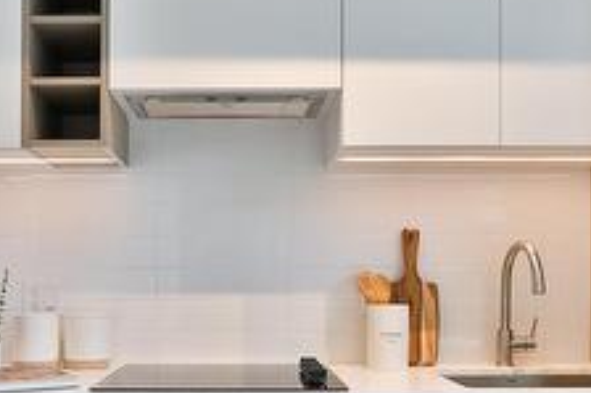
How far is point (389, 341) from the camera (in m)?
2.37
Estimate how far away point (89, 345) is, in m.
2.36
